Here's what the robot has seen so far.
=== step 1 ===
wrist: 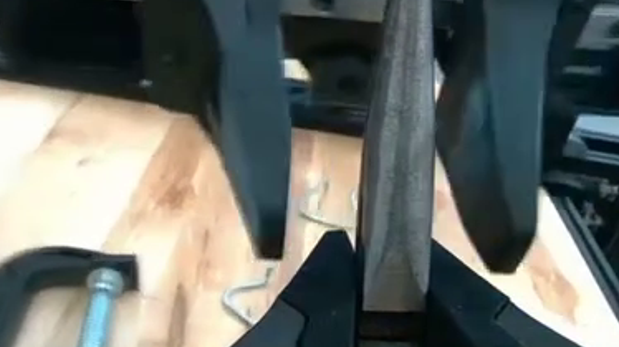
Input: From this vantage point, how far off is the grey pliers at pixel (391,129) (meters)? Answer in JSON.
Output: {"answer_m": 0.076}
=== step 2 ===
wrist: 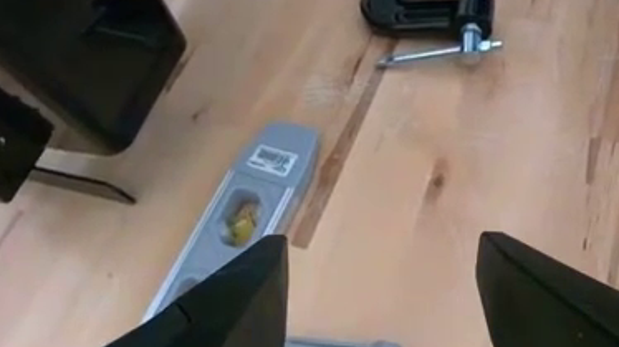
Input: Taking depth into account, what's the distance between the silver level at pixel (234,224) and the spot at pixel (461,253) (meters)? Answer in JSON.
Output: {"answer_m": 0.112}
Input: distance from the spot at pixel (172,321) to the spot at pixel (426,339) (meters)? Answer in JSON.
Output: {"answer_m": 0.184}
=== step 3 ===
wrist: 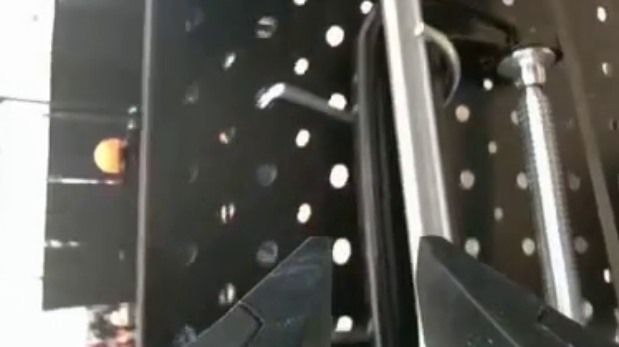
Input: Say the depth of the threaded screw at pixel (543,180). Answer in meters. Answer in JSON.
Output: {"answer_m": 0.181}
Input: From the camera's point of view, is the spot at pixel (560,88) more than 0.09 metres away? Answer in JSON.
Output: {"answer": true}
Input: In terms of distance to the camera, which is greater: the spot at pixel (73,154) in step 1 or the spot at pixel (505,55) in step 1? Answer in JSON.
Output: {"answer": "spot at pixel (73,154) in step 1"}
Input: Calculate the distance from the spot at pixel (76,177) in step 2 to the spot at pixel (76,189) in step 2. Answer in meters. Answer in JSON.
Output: {"answer_m": 0.011}
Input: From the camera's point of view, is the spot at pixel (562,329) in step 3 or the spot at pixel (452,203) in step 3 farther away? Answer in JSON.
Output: {"answer": "spot at pixel (452,203) in step 3"}
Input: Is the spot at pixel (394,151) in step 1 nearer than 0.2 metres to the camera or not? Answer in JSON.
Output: {"answer": true}
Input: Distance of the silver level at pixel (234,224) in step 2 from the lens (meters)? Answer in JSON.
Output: {"answer_m": 0.272}
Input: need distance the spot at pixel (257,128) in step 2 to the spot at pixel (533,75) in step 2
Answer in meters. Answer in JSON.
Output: {"answer_m": 0.159}
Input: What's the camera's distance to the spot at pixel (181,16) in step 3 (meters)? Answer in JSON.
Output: {"answer_m": 0.173}
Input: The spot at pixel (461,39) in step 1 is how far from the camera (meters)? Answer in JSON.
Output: {"answer_m": 0.119}
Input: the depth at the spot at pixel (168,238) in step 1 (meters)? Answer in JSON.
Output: {"answer_m": 0.376}
